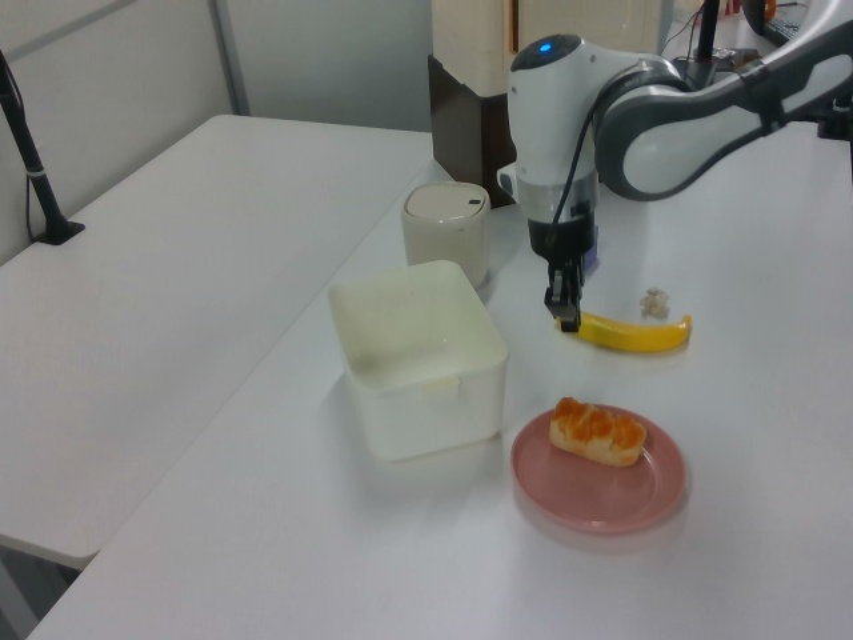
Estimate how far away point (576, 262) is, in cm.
96.2
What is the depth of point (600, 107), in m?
0.792
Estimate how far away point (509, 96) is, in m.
0.818
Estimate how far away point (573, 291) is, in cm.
96.1
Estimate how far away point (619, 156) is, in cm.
73.8
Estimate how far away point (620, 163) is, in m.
0.740
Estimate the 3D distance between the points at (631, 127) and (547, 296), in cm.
24.9
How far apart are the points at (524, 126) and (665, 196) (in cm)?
15.7
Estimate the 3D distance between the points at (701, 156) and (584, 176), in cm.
14.2
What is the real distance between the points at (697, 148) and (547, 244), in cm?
22.0
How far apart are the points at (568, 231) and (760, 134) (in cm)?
22.5
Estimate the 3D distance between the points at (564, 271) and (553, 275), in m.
0.014
